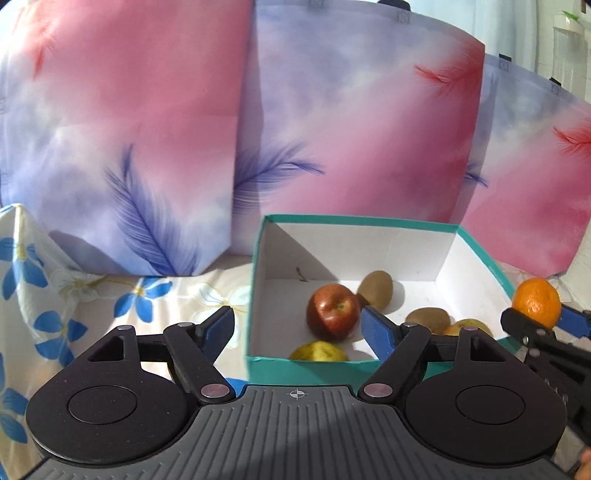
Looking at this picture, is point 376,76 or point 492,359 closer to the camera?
point 492,359

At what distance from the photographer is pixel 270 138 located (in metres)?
0.354

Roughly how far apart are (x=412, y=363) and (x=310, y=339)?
0.257 m

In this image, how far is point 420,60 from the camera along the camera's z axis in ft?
0.960

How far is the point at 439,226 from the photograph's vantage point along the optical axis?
355 millimetres

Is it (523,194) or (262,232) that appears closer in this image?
(262,232)

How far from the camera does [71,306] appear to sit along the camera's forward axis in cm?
28.4

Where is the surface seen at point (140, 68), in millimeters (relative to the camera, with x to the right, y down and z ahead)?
(-195, -220, 255)

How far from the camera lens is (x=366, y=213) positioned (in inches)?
15.99

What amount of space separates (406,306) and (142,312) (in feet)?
1.196

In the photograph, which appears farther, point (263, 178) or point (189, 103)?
point (263, 178)

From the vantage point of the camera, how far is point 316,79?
31.5 centimetres

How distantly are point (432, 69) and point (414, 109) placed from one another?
71 mm

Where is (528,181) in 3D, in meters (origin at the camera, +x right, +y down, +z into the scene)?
(0.458, -0.123, 0.388)

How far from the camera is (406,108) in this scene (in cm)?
33.1

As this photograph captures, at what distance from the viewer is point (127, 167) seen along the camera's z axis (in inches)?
12.17

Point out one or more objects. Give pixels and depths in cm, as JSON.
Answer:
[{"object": "tablecloth", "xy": [92, 295], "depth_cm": 33.1}, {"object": "yellow-green fruit", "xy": [320, 353], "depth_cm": 23.6}, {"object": "red apple", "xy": [334, 312], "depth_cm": 29.4}, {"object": "kiwi", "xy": [377, 290], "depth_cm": 34.0}]

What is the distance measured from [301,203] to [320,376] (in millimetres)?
263
